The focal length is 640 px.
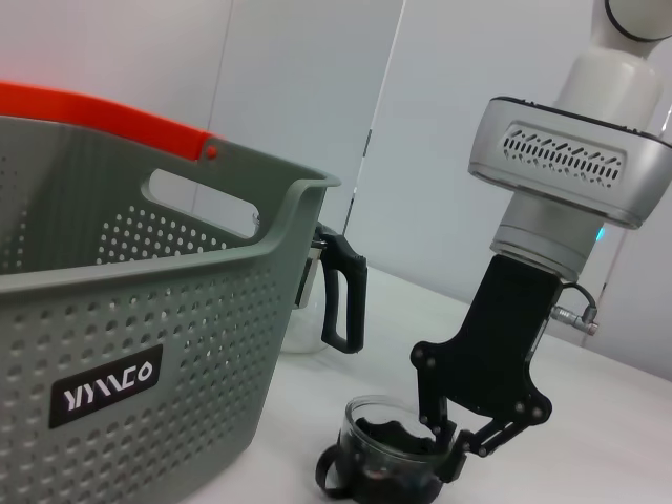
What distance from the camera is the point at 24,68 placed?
1.553 ft

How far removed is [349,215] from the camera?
1038 millimetres

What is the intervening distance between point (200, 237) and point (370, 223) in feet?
1.864

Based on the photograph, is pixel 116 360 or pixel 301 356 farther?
pixel 301 356

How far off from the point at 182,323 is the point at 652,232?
75.4 centimetres

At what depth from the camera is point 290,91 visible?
2.552ft

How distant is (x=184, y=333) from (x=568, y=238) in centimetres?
21.6

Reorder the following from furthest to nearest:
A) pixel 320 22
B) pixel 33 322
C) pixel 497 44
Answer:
pixel 497 44 → pixel 320 22 → pixel 33 322

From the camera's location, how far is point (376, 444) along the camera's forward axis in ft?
1.300

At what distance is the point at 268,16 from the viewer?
2.278 feet

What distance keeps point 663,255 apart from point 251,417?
67.7 centimetres

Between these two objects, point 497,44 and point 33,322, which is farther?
point 497,44

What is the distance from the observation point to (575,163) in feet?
1.122

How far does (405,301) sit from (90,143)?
50.2 cm

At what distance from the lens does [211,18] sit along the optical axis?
0.622 metres

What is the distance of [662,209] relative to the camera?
33.61 inches

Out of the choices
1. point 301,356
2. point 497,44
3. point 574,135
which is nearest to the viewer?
point 574,135

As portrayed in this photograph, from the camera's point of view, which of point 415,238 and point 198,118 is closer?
point 198,118

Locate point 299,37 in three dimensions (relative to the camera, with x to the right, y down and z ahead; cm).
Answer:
(-3.5, -25.9, 75.8)

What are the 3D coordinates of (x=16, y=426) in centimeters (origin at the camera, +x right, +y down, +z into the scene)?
(-11.6, 6.3, 24.0)

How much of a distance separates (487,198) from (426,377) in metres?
0.587

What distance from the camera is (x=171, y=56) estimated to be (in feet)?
1.946

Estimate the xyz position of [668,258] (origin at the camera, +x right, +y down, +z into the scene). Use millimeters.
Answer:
(450, 3, 858)
